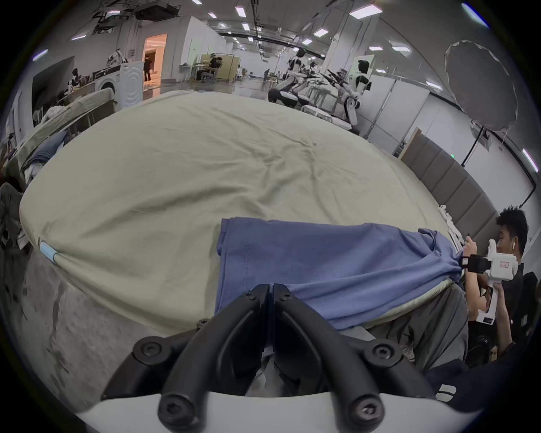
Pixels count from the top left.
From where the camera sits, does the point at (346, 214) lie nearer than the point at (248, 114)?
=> Yes
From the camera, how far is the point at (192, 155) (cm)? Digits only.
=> 25.9
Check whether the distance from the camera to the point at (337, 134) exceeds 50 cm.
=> Yes
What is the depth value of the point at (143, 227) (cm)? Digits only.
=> 14.8
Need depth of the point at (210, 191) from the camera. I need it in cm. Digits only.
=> 21.2
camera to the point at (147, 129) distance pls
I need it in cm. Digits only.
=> 29.7
